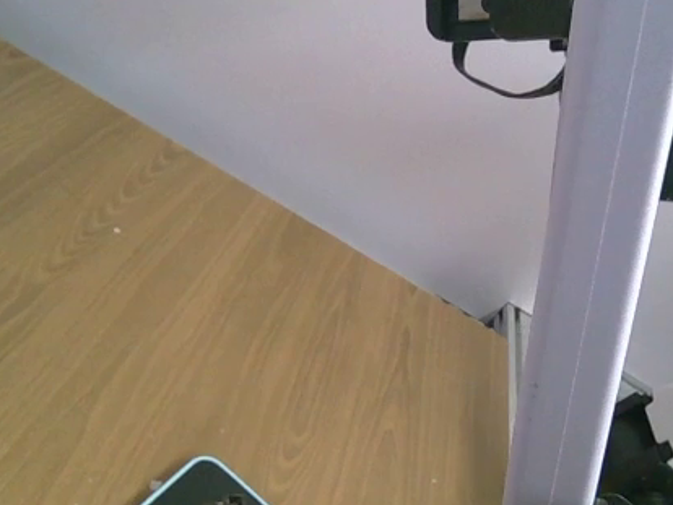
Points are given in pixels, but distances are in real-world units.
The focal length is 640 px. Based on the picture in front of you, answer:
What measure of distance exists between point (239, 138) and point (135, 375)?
0.345 metres

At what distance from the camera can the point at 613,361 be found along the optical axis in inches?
3.10

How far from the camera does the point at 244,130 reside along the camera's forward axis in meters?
0.709

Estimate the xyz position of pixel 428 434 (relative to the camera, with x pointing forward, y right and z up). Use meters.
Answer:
(0.530, 0.079, -0.156)

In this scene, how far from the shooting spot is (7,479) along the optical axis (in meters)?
0.351

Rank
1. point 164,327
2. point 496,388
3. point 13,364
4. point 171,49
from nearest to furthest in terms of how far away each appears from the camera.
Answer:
point 13,364
point 164,327
point 496,388
point 171,49

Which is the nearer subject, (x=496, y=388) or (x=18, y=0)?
(x=496, y=388)

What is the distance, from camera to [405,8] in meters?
0.613

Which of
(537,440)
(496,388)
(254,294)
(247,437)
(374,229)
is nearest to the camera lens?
(537,440)

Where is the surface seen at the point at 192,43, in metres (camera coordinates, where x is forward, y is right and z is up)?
(0.672, -0.141, 0.207)

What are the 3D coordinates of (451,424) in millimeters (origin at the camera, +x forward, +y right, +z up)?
(553, 102, -154)

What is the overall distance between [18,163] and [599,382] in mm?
541

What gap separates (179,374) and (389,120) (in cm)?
35.1

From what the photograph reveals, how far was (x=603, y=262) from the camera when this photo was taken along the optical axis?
7.7 cm

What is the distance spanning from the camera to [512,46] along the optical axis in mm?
609

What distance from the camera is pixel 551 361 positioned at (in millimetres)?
81

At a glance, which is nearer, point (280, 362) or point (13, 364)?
point (13, 364)

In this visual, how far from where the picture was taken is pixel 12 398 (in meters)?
0.387

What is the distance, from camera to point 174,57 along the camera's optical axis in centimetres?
68.2

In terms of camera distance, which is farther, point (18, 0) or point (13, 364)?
point (18, 0)

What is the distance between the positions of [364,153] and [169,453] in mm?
396

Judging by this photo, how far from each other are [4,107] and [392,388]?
404mm

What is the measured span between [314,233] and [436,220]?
0.146 meters
